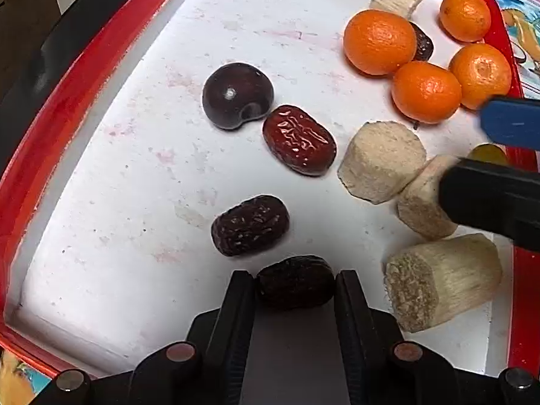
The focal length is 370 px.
What does the round dark purple plum measure across? No need to be exact.
Answer: 0.03 m.
Which one's nearer, the red-rimmed white foam tray or the wrinkled dark-brown dried date?
A. the wrinkled dark-brown dried date
B. the red-rimmed white foam tray
Answer: A
How much is the distance from the glossy red jujube @ (300, 140) to the red-rimmed white foam tray @ (160, 31)?
A. 0.06 m
B. 0.11 m
C. 0.03 m
D. 0.22 m
Answer: B
What distance separates the round dark purple plum @ (237, 96) from the wrinkled dark-brown dried date @ (294, 282)?
A. 0.08 m
B. 0.05 m
C. 0.04 m
D. 0.11 m
Answer: A
